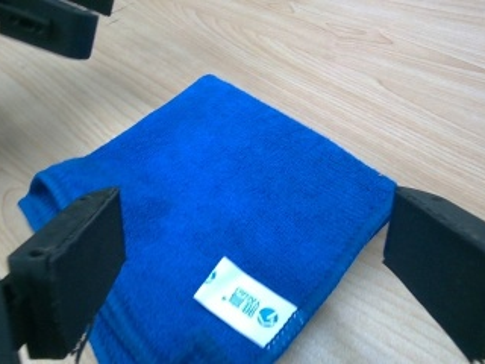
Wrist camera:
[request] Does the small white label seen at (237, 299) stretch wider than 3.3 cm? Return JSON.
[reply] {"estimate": false}
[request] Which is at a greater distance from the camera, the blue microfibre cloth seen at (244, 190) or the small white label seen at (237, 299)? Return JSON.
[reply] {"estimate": "blue microfibre cloth"}
